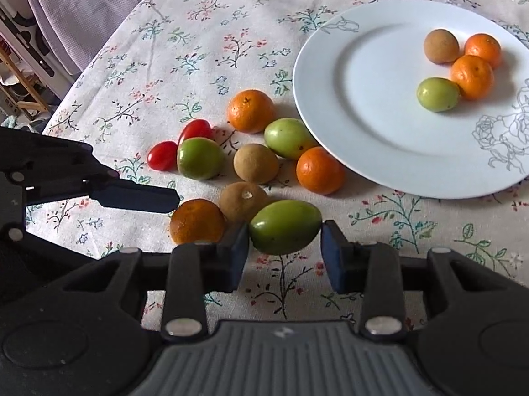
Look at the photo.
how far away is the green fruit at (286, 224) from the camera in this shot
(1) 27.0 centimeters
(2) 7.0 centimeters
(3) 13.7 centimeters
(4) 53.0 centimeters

3

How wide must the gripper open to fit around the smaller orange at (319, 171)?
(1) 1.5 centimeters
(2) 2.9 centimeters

2

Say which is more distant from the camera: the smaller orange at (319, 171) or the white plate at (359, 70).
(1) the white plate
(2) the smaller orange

1

